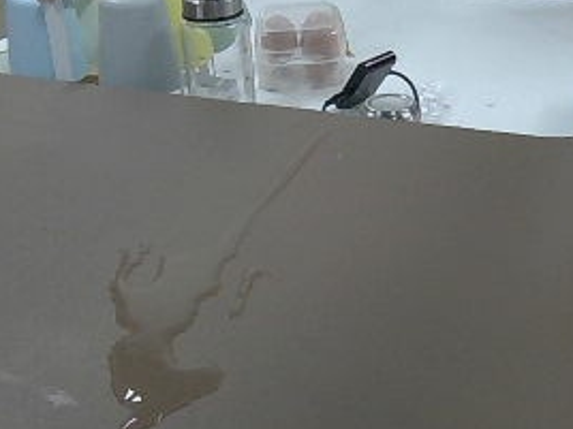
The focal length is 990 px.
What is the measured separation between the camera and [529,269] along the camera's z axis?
551 millimetres

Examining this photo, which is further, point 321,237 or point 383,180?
point 383,180

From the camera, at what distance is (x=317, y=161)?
692mm

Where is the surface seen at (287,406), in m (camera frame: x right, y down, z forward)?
(0.000, 0.090, 0.461)

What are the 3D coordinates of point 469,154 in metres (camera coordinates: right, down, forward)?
(0.126, -0.041, 0.686)

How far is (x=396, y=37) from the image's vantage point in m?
1.24

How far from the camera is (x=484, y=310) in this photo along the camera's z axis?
0.52 meters

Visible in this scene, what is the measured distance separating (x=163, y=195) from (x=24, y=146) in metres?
0.15

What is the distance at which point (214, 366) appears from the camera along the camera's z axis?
49.2cm

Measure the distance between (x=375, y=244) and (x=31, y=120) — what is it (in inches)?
13.29

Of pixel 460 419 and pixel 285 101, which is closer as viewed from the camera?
pixel 460 419

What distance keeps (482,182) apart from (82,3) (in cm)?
44.5

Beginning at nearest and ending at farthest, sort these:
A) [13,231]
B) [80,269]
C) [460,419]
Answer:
[460,419], [80,269], [13,231]

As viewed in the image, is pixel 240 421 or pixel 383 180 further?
pixel 383 180

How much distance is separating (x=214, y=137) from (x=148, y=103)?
9.5 cm

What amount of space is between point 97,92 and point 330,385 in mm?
442

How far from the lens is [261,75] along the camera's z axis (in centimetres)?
111.1

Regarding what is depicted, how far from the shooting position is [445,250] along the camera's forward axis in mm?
576

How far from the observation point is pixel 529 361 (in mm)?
476

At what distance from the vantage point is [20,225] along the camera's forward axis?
0.64 m

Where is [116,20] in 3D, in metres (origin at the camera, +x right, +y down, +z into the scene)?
(-0.145, -0.166, 0.869)

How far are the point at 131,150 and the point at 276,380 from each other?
30.0 centimetres

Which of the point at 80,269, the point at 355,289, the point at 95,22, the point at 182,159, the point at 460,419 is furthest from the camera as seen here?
the point at 95,22
